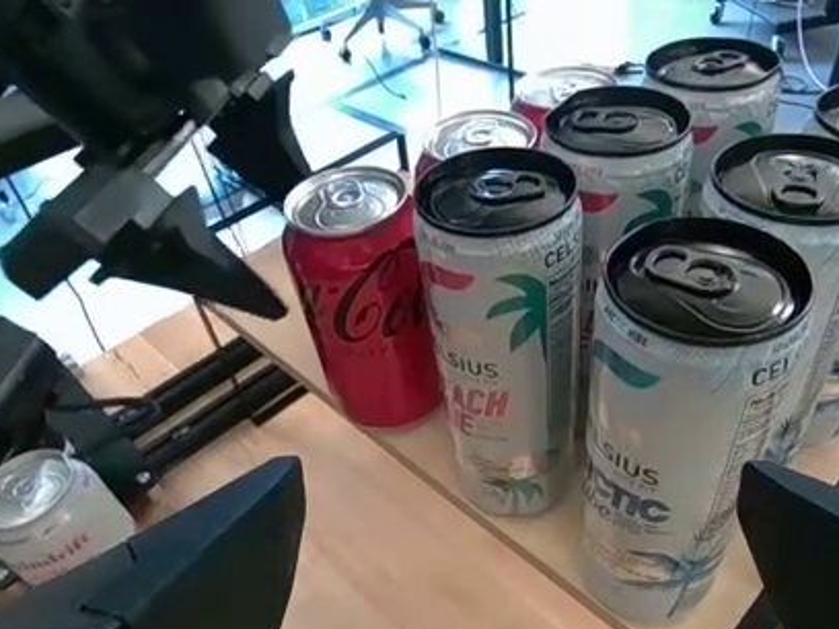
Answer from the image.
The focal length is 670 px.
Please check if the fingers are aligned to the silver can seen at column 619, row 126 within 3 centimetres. no
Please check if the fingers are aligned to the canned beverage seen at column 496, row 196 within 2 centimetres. no
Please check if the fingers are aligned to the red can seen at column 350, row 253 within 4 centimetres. no
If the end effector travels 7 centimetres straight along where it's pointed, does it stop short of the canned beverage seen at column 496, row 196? yes
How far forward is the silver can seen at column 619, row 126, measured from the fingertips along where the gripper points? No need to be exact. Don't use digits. sixteen centimetres
